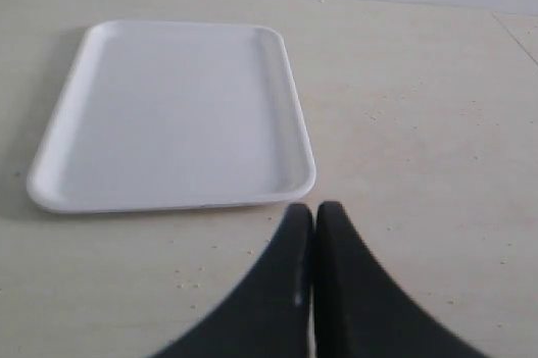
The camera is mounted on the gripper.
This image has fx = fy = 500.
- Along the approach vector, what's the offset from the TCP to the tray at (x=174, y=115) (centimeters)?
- About 30.8 centimeters, forward only.
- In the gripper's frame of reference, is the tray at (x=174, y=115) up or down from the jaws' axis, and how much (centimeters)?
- You'd move 9.0 centimeters down.
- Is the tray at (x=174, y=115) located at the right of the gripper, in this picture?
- No.
